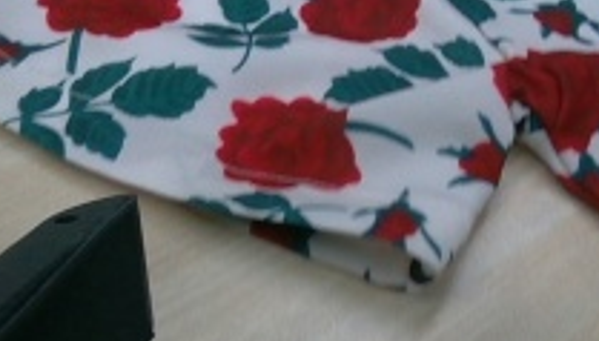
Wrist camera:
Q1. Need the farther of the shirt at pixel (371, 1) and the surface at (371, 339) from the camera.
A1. The shirt at pixel (371, 1) is the more distant one.

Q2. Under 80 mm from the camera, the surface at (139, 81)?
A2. nope

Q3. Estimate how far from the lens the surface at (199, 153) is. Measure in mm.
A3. About 148 mm.

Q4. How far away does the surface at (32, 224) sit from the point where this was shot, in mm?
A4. Around 142 mm.

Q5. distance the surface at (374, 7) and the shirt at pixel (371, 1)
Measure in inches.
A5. My estimate is 0.1 in.

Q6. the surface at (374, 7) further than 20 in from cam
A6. nope

